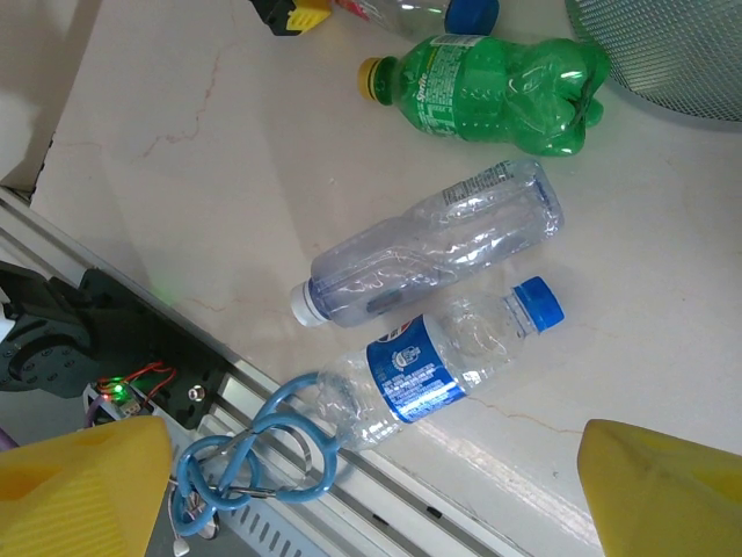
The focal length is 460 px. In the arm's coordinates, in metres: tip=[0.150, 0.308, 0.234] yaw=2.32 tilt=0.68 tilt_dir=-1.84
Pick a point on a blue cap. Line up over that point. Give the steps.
Blue cap: pixel (539, 302)
Going straight down, the gripper lands at: (496, 369)
Gap right in the image ≈ 0.023 m
Gap up in the image ≈ 0.037 m
Image right, in the arm's axes = (cos(yaw), sin(yaw)) = (cos(2.32), sin(2.32)) = (-0.681, 0.732)
Image up, in the arm's axes = (-sin(yaw), cos(yaw)) = (-0.732, -0.681)
Move = gap right × image right + gap up × image up = 0.023 × (-0.681, 0.732) + 0.037 × (-0.732, -0.681) = (-0.043, -0.008) m
New position = tip + move = (0.150, 0.308) + (-0.043, -0.008) = (0.107, 0.300) m
Distance to move = √((-0.043)² + (-0.008)²) = 0.044 m
Already lined up (within 0.02 m)? 0.044 ≥ 0.02, so no
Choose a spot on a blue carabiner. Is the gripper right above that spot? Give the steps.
Blue carabiner: pixel (189, 522)
Going straight down, the gripper lands at: (496, 369)
Gap right in the image ≈ -0.242 m
Gap up in the image ≈ -0.134 m
Image right, in the arm's axes = (cos(yaw), sin(yaw)) = (cos(2.32), sin(2.32)) = (-0.681, 0.732)
Image up, in the arm's axes = (-sin(yaw), cos(yaw)) = (-0.732, -0.681)
Move = gap right × image right + gap up × image up = -0.242 × (-0.681, 0.732) + (-0.134) × (-0.732, -0.681) = (0.263, -0.086) m
New position = tip + move = (0.150, 0.308) + (0.263, -0.086) = (0.413, 0.222) m
Distance to move = √(0.263² + (-0.086)²) = 0.277 m
Lined up (within 0.02 m)? 0.277 ≥ 0.02, so no
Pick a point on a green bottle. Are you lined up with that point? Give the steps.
Green bottle: pixel (467, 87)
Going straight down, the gripper lands at: (496, 369)
Gap right in the image ≈ -0.011 m
Gap up in the image ≈ 0.157 m
Image right, in the arm's axes = (cos(yaw), sin(yaw)) = (cos(2.32), sin(2.32)) = (-0.681, 0.732)
Image up, in the arm's axes = (-sin(yaw), cos(yaw)) = (-0.732, -0.681)
Move = gap right × image right + gap up × image up = -0.011 × (-0.681, 0.732) + 0.157 × (-0.732, -0.681) = (-0.107, -0.115) m
New position = tip + move = (0.150, 0.308) + (-0.107, -0.115) = (0.043, 0.193) m
Distance to move = √((-0.107)² + (-0.115)²) = 0.157 m
Lined up (within 0.02 m)? 0.157 ≥ 0.02, so no
